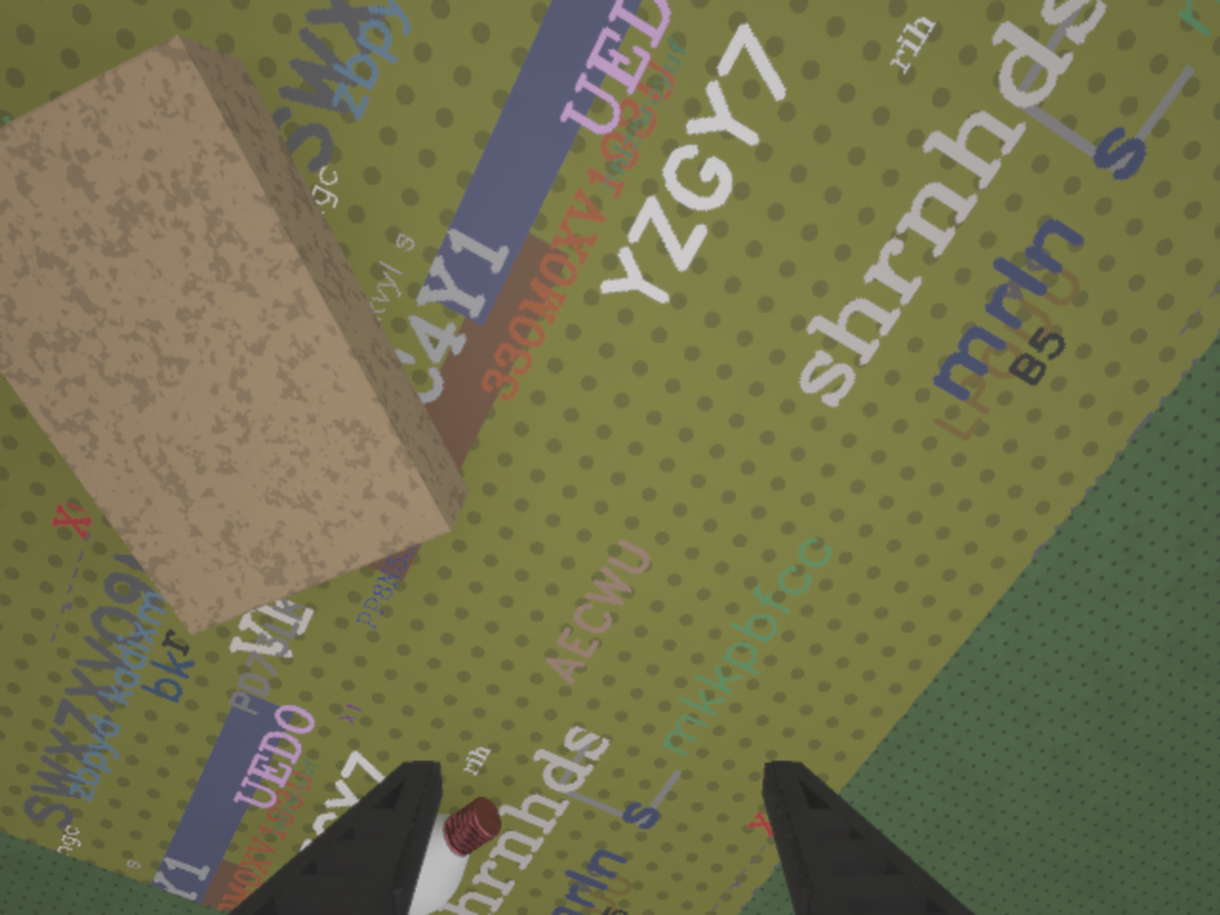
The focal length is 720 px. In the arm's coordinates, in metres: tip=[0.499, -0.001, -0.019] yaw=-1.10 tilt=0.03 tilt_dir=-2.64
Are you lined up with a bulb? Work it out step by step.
Bulb: pixel (452, 853)
Spot straight below the gripper: (603, 556)
Gap right in the picture: about -0.042 m
Gap up in the picture: about -0.083 m
Picture right, in the arm's axes = (cos(yaw), sin(yaw)) = (cos(-1.10), sin(-1.10)) = (0.454, -0.891)
Picture up, in the arm's axes = (-sin(yaw), cos(yaw)) = (0.891, 0.454)
Move = gap right * picture right + gap up * picture up = -0.042 * (0.454, -0.891) + (-0.083) * (0.891, 0.454) = (-0.093, 0.000) m
New position = tip + move = (0.499, -0.001) + (-0.093, 0.000) = (0.406, -0.001) m
Length of the move = sqrt((-0.093)^2 + 0.000^2) = 0.093 m
Lined up (within 0.02 m)? 0.093 >= 0.02, so no
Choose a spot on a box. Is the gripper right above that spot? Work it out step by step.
Box: pixel (206, 340)
Spot straight below the gripper: (603, 556)
Gap right in the picture: about -0.081 m
Gap up in the picture: about 0.063 m
Picture right, in the arm's axes = (cos(yaw), sin(yaw)) = (cos(-1.10), sin(-1.10)) = (0.454, -0.891)
Picture up, in the arm's axes = (-sin(yaw), cos(yaw)) = (0.891, 0.454)
Move = gap right * picture right + gap up * picture up = -0.081 * (0.454, -0.891) + 0.063 * (0.891, 0.454) = (0.019, 0.101) m
New position = tip + move = (0.499, -0.001) + (0.019, 0.101) = (0.518, 0.100) m
Length of the move = sqrt(0.019^2 + 0.101^2) = 0.103 m
Lined up (within 0.02 m)? 0.103 >= 0.02, so no
